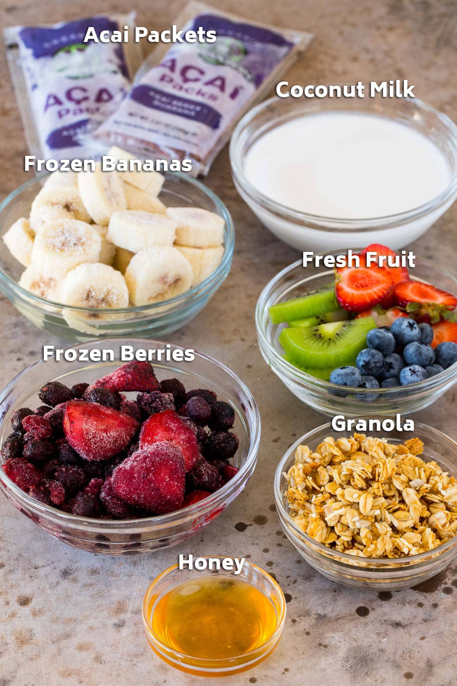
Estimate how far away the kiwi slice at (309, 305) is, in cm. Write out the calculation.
Opposite edges: (269, 318), (336, 298)
Real span ≈ 3.5 cm
Span in the image = sqrt((336 - 269)^2 + (318 - 298)^2) = 70 px
Focal length ≈ 1490 px
Distance from the camera = focal length * real span / span in the image = 1490 * 3.5 / 70 = 74.5 cm
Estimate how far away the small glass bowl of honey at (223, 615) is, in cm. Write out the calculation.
Opposite edges: (142, 612), (286, 612)
Real span ≈ 6.2 cm
Span in the image = 286 - 142 = 144 px
Distance from the camera = focal length * real span / span in the image = 1490 * 6.2 / 144 = 64.2 cm
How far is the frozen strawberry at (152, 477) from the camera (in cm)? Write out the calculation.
Opposite edges: (111, 477), (185, 477)
Real span ≈ 3.2 cm
Span in the image = 185 - 111 = 74 px
Distance from the camera = focal length * real span / span in the image = 1490 * 3.2 / 74 = 64.4 cm
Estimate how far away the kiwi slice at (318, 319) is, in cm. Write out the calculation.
Opposite edges: (287, 326), (348, 314)
Real span ≈ 3.1 cm
Span in the image = sqrt((348 - 287)^2 + (326 - 314)^2) = 62 px
Distance from the camera = focal length * real span / span in the image = 1490 * 3.1 / 62 = 74.5 cm
